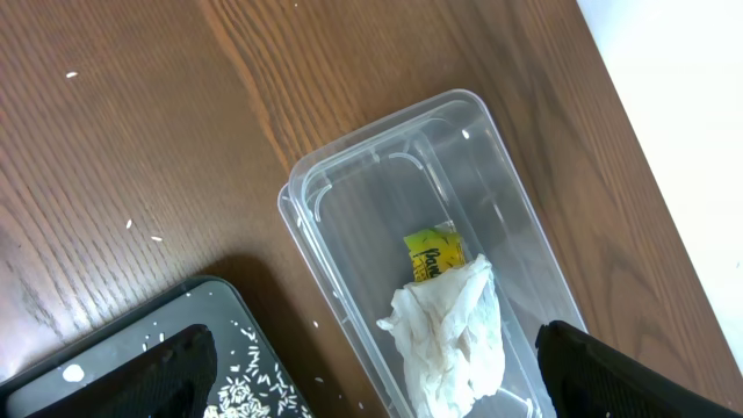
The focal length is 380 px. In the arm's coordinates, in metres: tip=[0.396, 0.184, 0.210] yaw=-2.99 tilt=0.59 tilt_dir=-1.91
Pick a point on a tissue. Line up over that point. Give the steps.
Tissue: at (442, 324)
Where the gripper would land: (290, 266)
Offset right in the image ≈ 0.115 m
Offset up in the image ≈ -0.044 m
Image right, in the arm's axes = (cos(yaw), sin(yaw)) = (cos(-2.99), sin(-2.99)) = (-0.989, -0.151)
Image up, in the arm's axes = (-sin(yaw), cos(yaw)) = (0.151, -0.989)
Move = offset right · image right + offset up · image up = 0.115 · (-0.989, -0.151) + (-0.044) · (0.151, -0.989) = (-0.120, 0.026) m
New position = tip + move = (0.396, 0.184) + (-0.120, 0.026) = (0.276, 0.210) m
Distance to move = √((-0.120)² + 0.026²) = 0.123 m
Lined up before the move (within 0.02 m)? 0.123 ≥ 0.02, so no
